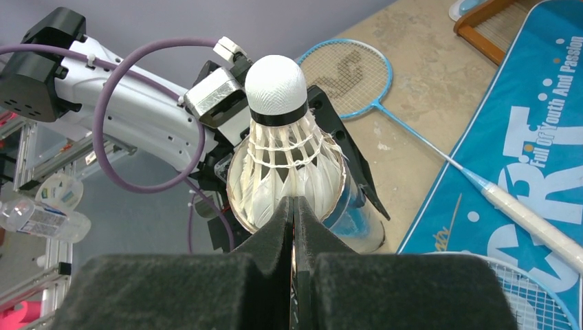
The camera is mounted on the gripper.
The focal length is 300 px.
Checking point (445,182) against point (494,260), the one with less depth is point (494,260).
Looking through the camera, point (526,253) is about 16 inches away.
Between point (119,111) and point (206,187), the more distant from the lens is point (206,187).
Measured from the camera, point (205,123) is 10 inches away.
